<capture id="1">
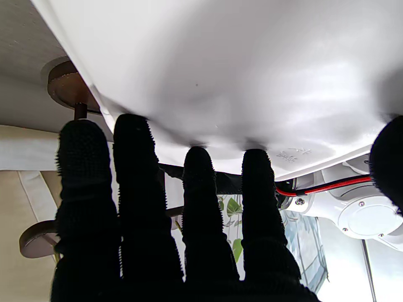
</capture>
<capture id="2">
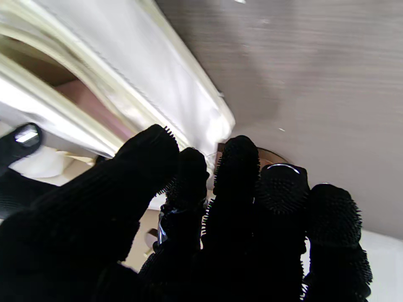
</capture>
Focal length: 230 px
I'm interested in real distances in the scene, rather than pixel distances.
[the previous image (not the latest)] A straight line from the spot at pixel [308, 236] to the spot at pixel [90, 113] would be 274.5 cm long.
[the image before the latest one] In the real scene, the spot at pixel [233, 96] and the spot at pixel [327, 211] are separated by 24.9 cm, point to point.
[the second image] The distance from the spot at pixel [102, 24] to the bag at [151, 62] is 3.8 cm.
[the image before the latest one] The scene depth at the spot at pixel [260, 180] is 11.4 cm.
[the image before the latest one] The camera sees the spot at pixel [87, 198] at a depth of 7.7 cm.
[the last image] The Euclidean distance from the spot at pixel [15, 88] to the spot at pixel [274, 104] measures 20.4 cm.
